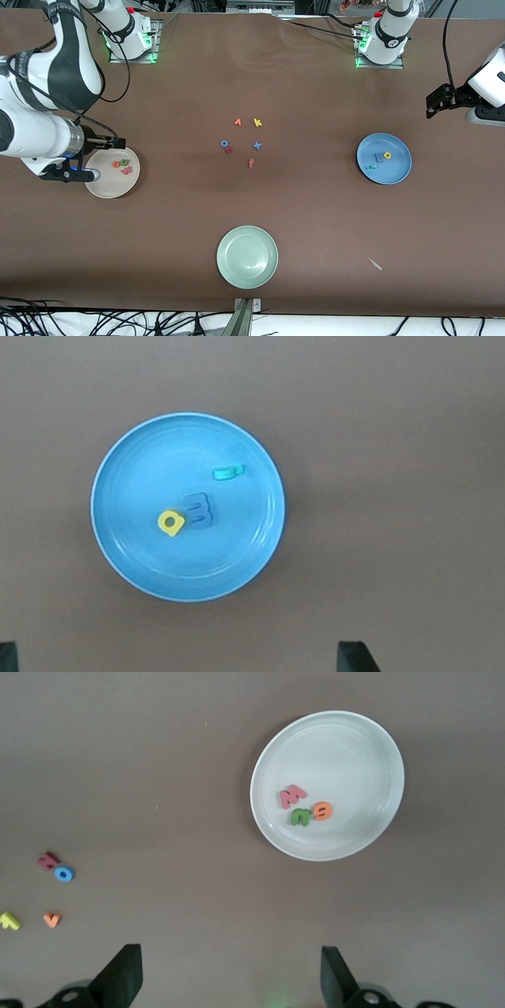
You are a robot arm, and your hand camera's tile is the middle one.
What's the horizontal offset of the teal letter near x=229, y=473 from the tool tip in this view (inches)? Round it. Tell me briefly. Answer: About 1 inch right.
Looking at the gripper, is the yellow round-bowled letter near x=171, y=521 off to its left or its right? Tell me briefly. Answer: Left!
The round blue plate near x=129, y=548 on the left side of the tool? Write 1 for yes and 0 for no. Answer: 1
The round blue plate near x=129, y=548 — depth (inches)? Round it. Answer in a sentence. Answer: It's about 22 inches away.
